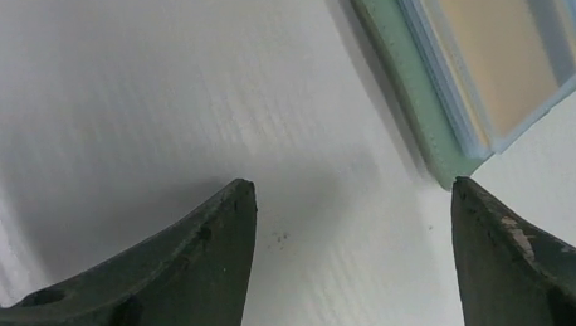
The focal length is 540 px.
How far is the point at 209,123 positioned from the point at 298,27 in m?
0.038

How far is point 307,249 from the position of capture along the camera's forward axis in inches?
6.48

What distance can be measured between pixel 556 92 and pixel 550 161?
0.030 m

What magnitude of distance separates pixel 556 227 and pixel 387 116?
8.8 centimetres

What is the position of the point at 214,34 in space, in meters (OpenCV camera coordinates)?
(-0.019, -0.035, 0.149)

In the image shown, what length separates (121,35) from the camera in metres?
0.141

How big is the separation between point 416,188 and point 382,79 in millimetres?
38

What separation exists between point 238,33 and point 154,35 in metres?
0.022

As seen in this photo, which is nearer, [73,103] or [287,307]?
[73,103]

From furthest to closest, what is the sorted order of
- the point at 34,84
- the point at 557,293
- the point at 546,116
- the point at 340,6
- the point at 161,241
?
the point at 546,116 → the point at 340,6 → the point at 34,84 → the point at 161,241 → the point at 557,293

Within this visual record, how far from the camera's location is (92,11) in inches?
5.43

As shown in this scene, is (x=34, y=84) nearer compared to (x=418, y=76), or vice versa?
(x=34, y=84)

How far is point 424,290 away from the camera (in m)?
0.181

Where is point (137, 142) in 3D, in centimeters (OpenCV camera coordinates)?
(-3.8, -0.5, 14.5)

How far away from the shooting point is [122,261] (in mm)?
97

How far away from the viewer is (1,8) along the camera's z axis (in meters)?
0.132

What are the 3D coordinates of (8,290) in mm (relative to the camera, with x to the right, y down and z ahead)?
(-65, 29, 139)

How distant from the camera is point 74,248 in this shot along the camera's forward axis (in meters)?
0.143

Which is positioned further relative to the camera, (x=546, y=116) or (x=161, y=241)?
(x=546, y=116)

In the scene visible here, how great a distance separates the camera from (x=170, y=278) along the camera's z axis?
8.7cm

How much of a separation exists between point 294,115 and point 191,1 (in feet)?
0.138

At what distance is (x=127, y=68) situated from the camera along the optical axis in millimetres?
142

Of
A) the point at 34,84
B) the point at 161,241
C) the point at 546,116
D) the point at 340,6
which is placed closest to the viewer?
the point at 161,241
